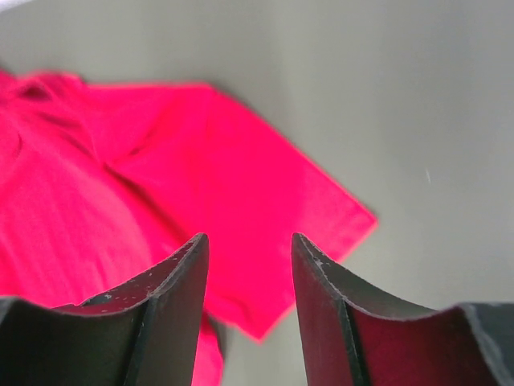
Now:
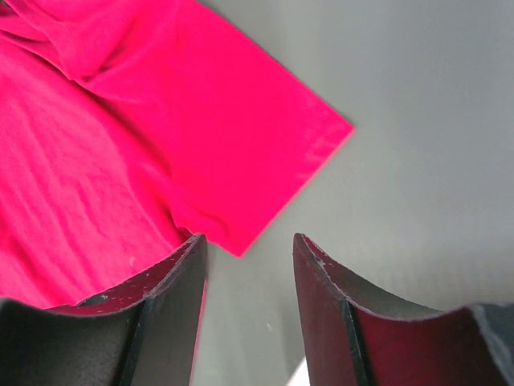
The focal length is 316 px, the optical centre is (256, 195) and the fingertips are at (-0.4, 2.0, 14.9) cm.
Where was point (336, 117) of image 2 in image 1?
[360, 210]
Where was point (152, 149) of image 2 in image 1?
[174, 230]
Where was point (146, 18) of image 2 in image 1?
[178, 108]
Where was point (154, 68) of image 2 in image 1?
[182, 153]
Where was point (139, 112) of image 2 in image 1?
[164, 193]
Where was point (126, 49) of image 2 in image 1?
[157, 135]
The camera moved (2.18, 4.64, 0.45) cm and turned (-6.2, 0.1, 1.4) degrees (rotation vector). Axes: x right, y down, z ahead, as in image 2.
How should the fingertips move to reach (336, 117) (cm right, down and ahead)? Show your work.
Same point in image 1: (360, 210)
Lens distortion: small
Without the rotation = (360, 210) rotated by (6.2, -0.1, -1.4) degrees = (359, 173)
Parallax in y = 173 − 117 = 56 px
Pixels from centre = 173 − 195 = -22 px
Depth = (focal length × move down − pixels from centre × move ahead) / parallax = (316 × 4.64 − (-22) × 0.45) / 56 = (1466.24 − (-9.9)) / 56 = 1476.14 / 56 = 26.4 cm
Right of the camera = (x − centre x) × depth / focal length = (336 − 256) × 26.4 / 316 = 6.7 cm
Down from the camera = (y − centre y) × depth / focal length = (117 − 195) × 26.4 / 316 = -6.5 cm
From the fingertips = (right, down, depth) − fingertips = (6.7, -6.5, 26.4) − (-0.4, 2.0, 14.9) = (7.1, -8.5, 11.5) cm
Between the fingers? no
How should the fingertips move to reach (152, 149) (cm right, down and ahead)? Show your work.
Same point in image 1: (174, 230)
Lens distortion: small
Without the rotation = (174, 230) rotated by (6.2, -0.1, -1.4) degrees = (174, 198)
Parallax in y = 198 − 149 = 49 px
Pixels from centre = 198 − 195 = 3 px
Depth = (focal length × move down − pixels from centre × move ahead) / parallax = (316 × 4.64 − 3 × 0.45) / 49 = (1466.24 − 1.35) / 49 = 1464.89 / 49 = 29.9 cm
Right of the camera = (x − centre x) × depth / focal length = (152 − 256) × 29.9 / 316 = -9.8 cm
Down from the camera = (y − centre y) × depth / focal length = (149 − 195) × 29.9 / 316 = -4.4 cm
From the fingertips = (right, down, depth) − fingertips = (-9.8, -4.4, 29.9) − (-0.4, 2.0, 14.9) = (-9.4, -6.4, 15.0) cm
Between the fingers? no
